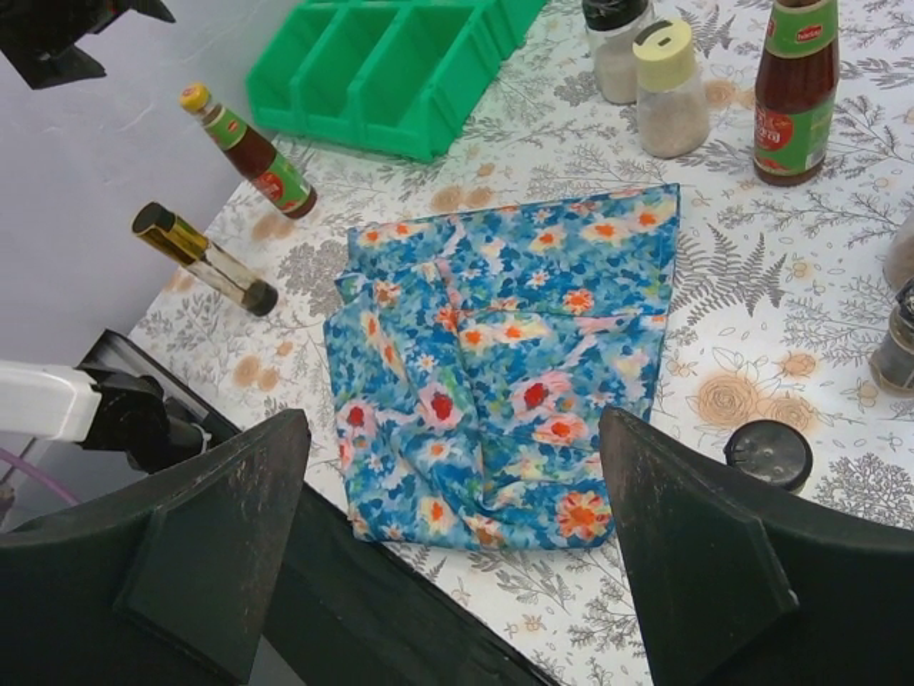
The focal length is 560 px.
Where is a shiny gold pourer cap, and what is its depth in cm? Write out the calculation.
Pixel: (160, 227)
Edge pixels: (160, 250), (181, 219)
Apparent size = √((181 - 160)² + (250 - 219)²) = 37 px
True size ≈ 3.7 cm
Depth = focal length × true size / apparent size = 560 × 3.7 / 37 = 56.0 cm
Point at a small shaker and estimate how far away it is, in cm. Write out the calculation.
Pixel: (674, 120)
Edge pixels: (638, 90), (702, 87)
Apparent size = √((702 - 638)² + (90 - 87)²) = 64 px
True size ≈ 5.3 cm
Depth = focal length × true size / apparent size = 560 × 5.3 / 64 = 46.4 cm
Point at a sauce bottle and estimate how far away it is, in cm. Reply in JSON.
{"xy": [797, 72], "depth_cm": 37.8}
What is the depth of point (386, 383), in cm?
53.2
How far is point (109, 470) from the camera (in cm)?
69.0
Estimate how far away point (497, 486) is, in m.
0.447
